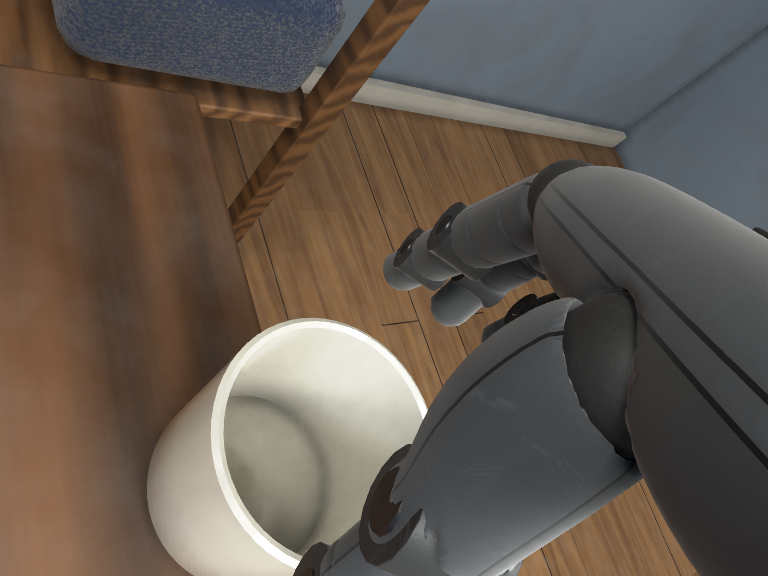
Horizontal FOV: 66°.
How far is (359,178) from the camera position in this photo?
170.4 centimetres

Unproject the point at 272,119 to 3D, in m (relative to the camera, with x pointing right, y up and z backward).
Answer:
(-0.176, 0.266, -0.935)

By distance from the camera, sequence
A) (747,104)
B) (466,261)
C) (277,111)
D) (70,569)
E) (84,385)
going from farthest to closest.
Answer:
(747,104)
(277,111)
(84,385)
(70,569)
(466,261)

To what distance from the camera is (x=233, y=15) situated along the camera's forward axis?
743mm

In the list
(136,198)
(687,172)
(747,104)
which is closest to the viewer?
(136,198)

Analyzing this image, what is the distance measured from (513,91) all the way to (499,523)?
89.10 inches

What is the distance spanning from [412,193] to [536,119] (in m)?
0.819

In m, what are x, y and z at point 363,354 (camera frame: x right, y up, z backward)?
(-0.008, -0.027, -0.241)

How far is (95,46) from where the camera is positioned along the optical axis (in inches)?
28.46

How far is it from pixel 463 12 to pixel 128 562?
5.756 ft

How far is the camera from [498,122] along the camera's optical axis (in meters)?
2.256

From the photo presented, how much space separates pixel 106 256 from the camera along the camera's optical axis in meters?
0.279

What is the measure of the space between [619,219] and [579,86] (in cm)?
243.5

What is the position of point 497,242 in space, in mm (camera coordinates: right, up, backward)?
(29, 12, -151)

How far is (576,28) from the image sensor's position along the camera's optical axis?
6.382ft

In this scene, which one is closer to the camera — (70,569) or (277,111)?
(70,569)

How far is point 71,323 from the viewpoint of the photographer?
0.844 ft

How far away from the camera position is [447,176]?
6.415 ft

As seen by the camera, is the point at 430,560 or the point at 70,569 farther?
the point at 70,569

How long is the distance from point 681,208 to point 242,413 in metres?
0.227

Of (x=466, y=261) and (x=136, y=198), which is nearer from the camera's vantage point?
(x=466, y=261)

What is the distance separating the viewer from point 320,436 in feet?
0.941

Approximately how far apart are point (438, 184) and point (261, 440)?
5.565ft
